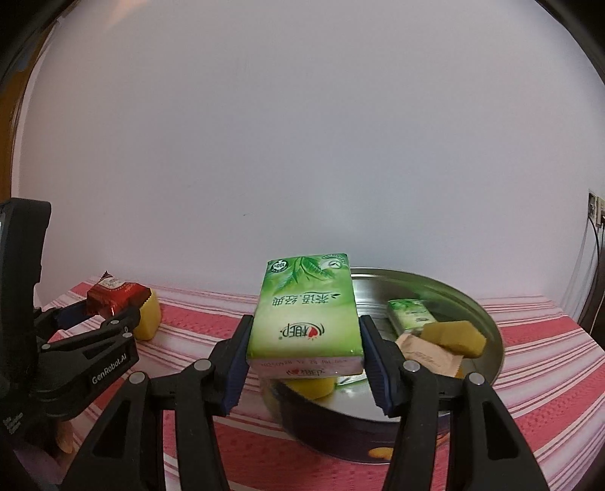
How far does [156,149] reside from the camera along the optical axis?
1.069 ft

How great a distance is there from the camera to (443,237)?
1.095ft

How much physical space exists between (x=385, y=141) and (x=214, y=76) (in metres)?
0.295

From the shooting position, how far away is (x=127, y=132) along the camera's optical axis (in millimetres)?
315

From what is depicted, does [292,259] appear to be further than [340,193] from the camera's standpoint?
No

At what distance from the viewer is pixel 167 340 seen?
270mm

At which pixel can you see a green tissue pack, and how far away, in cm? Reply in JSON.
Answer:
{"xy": [304, 317], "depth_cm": 10.6}

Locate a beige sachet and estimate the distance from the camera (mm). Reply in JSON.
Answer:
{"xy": [427, 355], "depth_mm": 187}

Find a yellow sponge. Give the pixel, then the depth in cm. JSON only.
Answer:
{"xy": [455, 336], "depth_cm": 18.5}

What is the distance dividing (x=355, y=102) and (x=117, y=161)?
0.462 m

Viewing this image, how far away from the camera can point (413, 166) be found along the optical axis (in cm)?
30.2

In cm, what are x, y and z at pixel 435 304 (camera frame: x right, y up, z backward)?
(19.5, -6.3, -30.1)

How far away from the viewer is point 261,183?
1.099 feet

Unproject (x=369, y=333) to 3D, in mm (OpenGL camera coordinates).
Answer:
(30, -32, -97)

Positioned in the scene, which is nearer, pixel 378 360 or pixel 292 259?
pixel 378 360

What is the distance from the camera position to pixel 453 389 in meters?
0.062

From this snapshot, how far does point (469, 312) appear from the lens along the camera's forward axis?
0.250 m

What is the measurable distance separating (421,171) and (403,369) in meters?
0.323

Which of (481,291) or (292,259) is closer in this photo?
(292,259)

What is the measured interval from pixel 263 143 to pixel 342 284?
28.2cm

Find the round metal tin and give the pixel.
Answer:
(487, 363)
